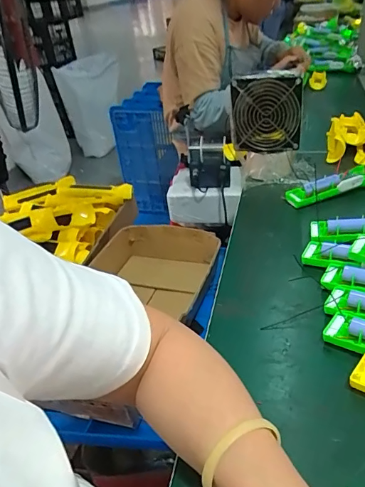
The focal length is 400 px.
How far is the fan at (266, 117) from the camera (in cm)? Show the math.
Opposite edges: (268, 70), (268, 154)
Actual size ≈ 14.4 cm
Size in the image = 154 - 70 = 84 px
Depth = focal length × actual size / size in the image = 400 × 14.4 / 84 = 68.6 cm
